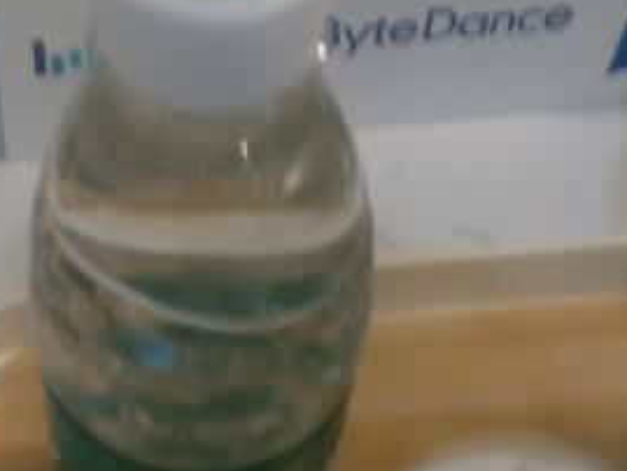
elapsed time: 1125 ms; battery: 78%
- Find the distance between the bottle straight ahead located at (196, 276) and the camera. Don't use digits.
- twenty-one centimetres
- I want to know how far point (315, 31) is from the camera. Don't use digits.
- nineteen centimetres
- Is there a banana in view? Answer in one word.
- No
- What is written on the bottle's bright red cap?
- The bottle's cap is white, not red, and no writing can be seen on it.
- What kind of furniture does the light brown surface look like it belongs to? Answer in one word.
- Table
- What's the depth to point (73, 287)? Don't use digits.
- twenty-two centimetres
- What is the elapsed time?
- The elapsed time is 1125 ms.
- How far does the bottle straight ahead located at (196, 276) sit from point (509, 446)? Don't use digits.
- seventeen centimetres
